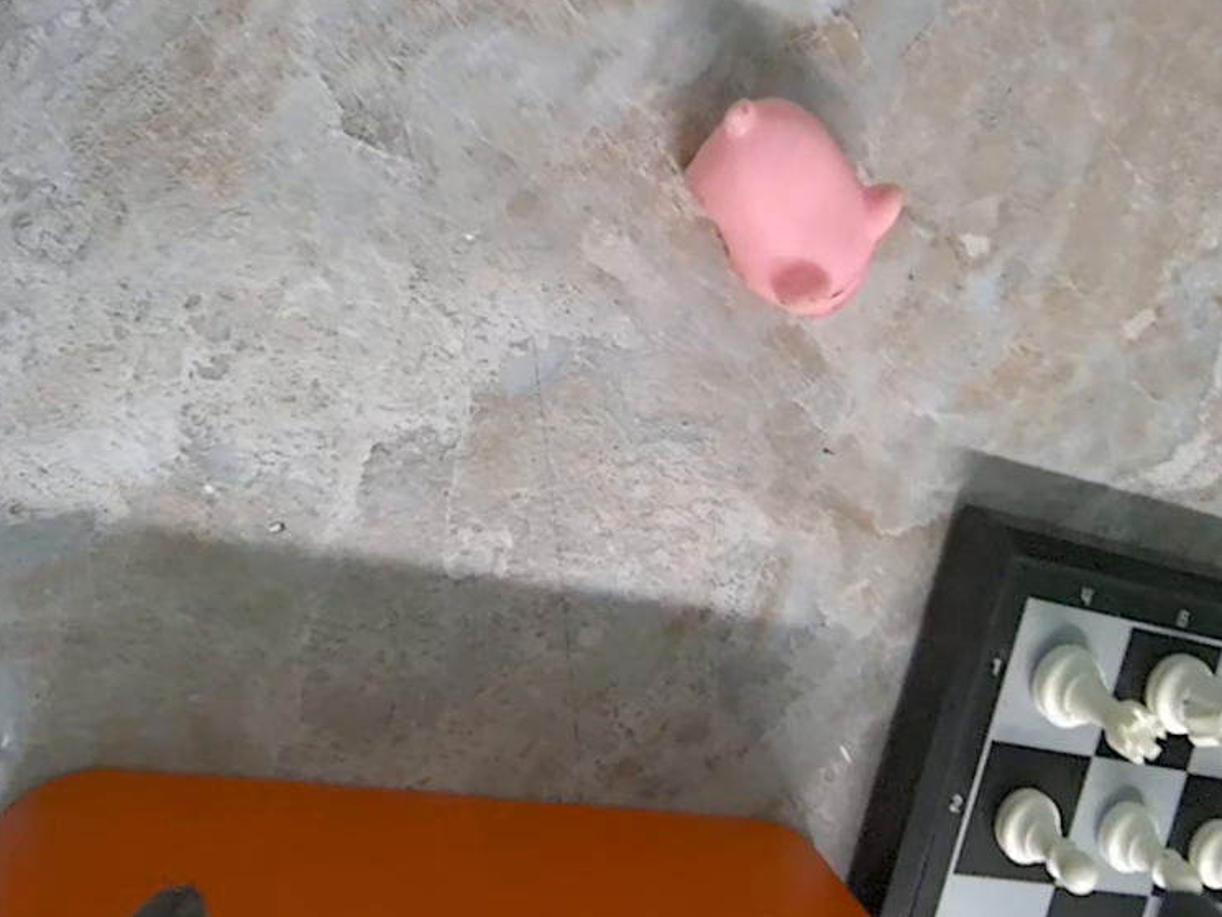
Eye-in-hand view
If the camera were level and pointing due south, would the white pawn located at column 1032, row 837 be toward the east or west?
West.
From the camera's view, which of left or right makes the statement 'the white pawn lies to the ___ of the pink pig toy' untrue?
Left.
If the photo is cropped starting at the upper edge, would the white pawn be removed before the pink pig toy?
No.
